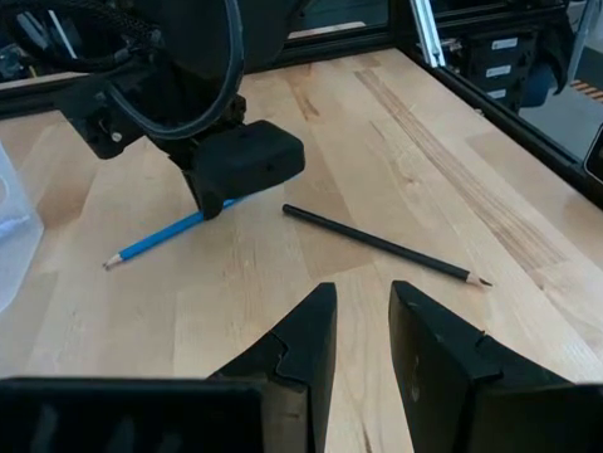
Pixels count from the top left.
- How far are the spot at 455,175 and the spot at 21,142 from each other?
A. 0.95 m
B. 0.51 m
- B
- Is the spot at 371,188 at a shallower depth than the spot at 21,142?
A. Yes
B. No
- A
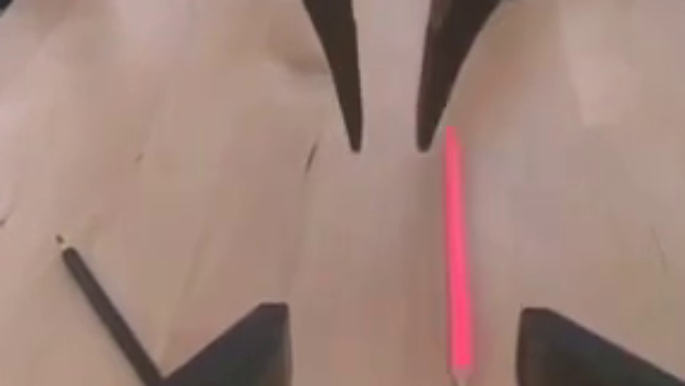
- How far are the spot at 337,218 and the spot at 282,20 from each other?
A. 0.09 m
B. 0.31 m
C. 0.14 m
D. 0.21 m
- D
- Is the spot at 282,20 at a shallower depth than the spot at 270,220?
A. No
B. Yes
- A
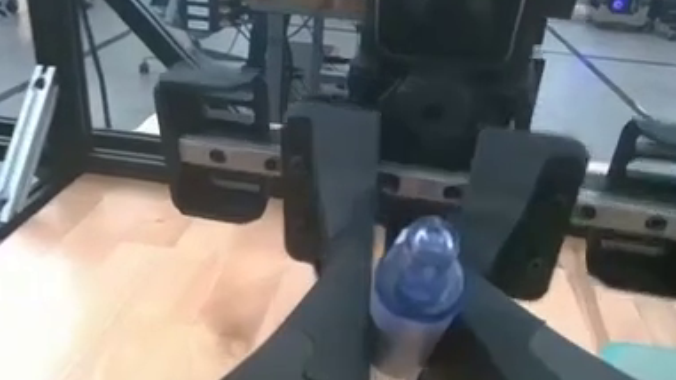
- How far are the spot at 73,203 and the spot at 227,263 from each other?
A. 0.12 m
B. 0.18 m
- B
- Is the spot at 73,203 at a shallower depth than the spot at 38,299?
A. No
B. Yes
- A
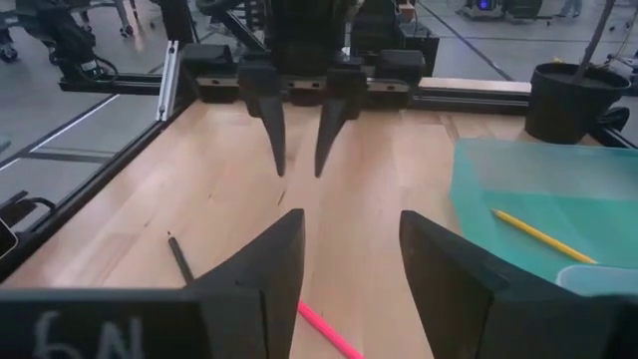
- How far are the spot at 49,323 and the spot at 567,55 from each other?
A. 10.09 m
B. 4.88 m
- B
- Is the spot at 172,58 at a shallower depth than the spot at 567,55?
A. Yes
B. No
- A
